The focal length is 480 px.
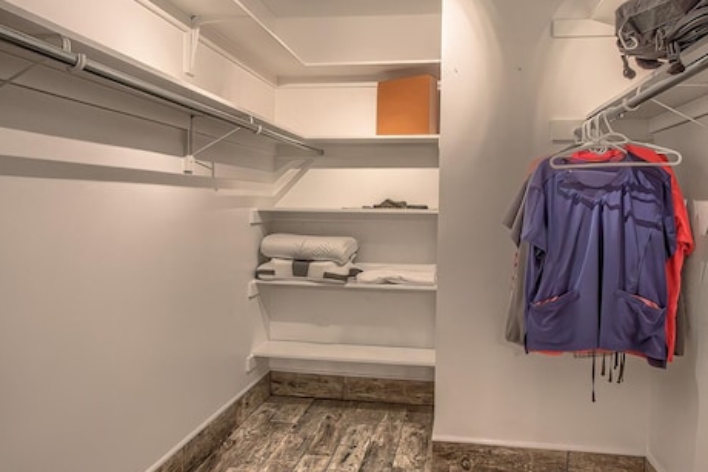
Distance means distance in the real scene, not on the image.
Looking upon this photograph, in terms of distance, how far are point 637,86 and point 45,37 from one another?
174 cm

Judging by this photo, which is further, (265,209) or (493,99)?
(265,209)

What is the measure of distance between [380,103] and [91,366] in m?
2.03

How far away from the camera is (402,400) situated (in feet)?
10.5

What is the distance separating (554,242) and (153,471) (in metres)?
1.89

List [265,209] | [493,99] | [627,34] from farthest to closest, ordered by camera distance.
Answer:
[265,209], [493,99], [627,34]

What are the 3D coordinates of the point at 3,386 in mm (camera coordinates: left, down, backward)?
(982, 419, -1426)

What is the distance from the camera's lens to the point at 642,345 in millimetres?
1752

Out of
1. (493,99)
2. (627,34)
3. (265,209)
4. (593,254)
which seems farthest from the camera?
(265,209)

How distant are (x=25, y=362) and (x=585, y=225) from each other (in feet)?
6.32

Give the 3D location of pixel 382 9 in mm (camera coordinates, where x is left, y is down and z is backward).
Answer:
(-185, -1457, -2965)

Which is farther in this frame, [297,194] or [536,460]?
[297,194]

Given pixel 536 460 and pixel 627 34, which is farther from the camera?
pixel 536 460

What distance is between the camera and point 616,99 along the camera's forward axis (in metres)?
1.65

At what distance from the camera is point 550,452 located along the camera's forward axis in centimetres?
232

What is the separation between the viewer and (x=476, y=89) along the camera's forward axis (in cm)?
226

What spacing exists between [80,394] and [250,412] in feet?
4.87

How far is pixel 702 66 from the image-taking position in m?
1.11

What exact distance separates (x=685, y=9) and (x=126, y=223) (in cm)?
194

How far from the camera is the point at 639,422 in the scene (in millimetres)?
2255

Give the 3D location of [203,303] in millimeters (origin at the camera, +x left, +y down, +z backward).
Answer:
(747, 332, -2463)

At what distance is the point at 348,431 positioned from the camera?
286 centimetres

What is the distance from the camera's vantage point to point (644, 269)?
171 cm
